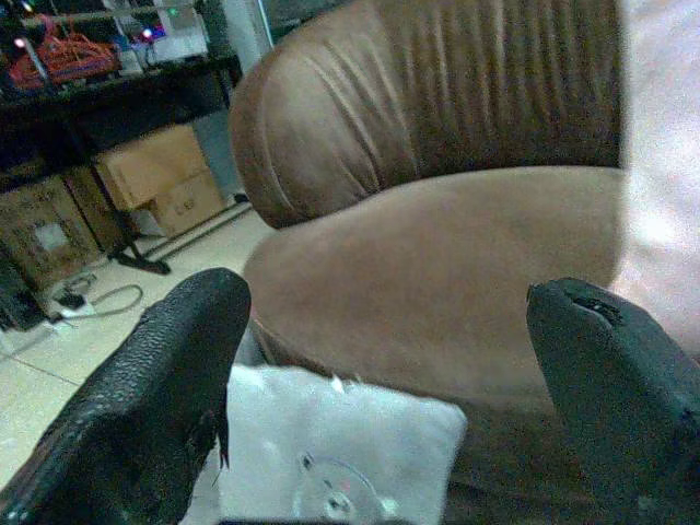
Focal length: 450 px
Query: Depth of the surface at (217, 371) from the viewer, in cm? Roughly is fine.
Result: 8
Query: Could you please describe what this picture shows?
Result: The picture shows a brown upholstered seat seen between two black gripper fingers, with a white bag below it and a dark table and cardboard boxes in the background.
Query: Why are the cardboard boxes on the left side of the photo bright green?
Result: The cardboard boxes are brown, not bright green.
Query: Does the surface at (502, 453) fall at a range of less than 90cm from the camera? Answer yes or no.
Result: yes
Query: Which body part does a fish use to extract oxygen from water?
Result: Its gills
